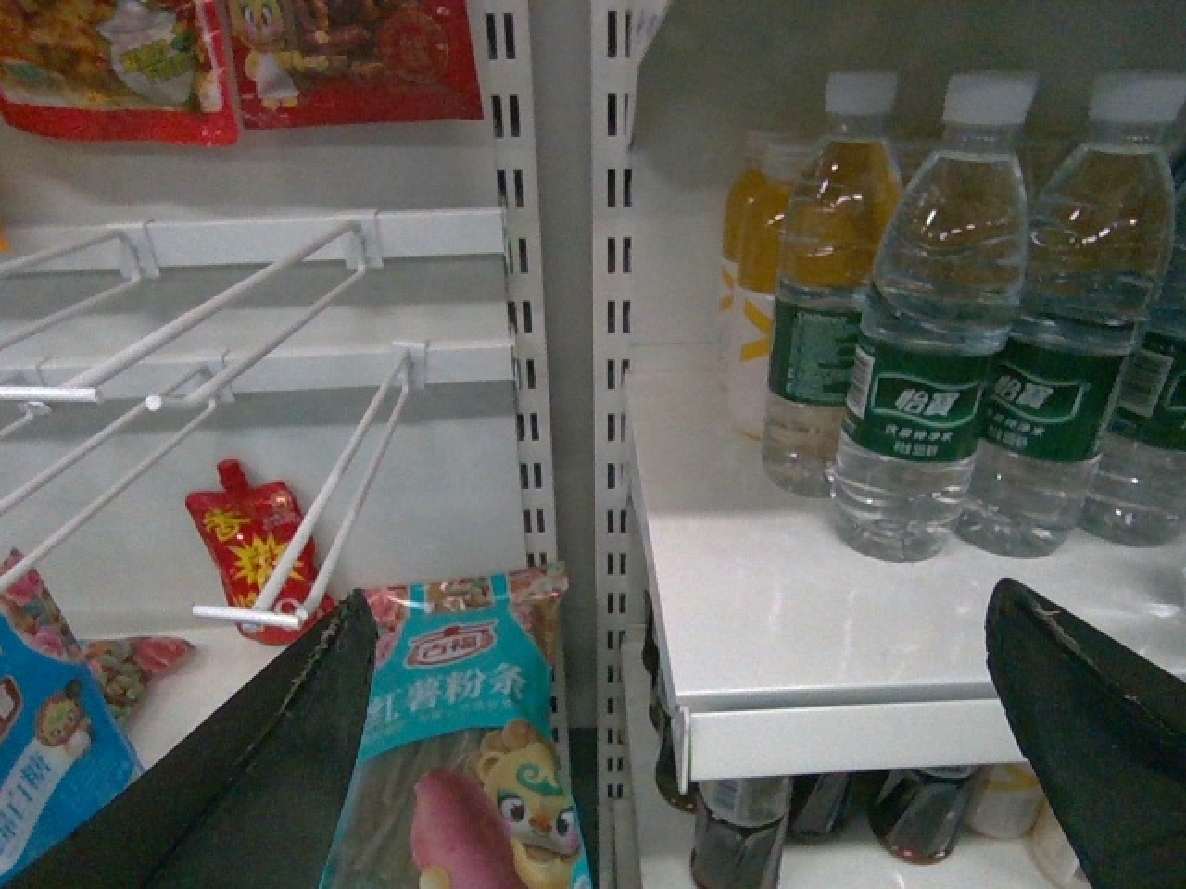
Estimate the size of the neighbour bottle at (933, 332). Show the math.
Real size ≈ 22.5 cm
Opposite edges: (878, 556), (999, 72)
Apparent size = √((999 − 878)² + (556 − 72)²) = 499 px
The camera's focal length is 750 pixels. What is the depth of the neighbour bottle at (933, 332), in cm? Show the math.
Distance = focal length × real size / apparent size = 750 × 22.5 / 499 = 33.8 cm
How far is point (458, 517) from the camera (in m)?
0.67
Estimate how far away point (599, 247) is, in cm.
55.6
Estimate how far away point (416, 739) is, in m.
0.53
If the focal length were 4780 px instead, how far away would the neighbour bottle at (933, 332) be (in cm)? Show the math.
Distance = focal length × real size / apparent size = 4780 × 22.5 / 499 = 215.5 cm
